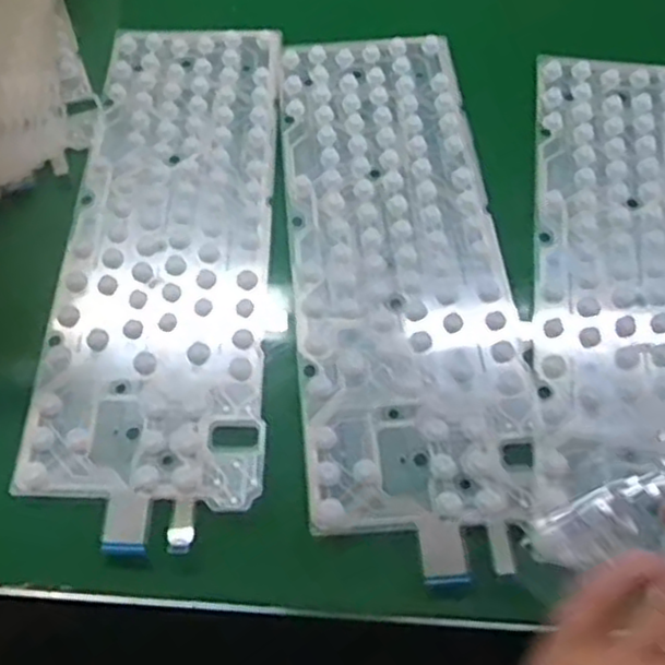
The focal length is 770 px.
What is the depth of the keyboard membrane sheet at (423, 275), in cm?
45.3
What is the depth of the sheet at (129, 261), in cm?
46.7
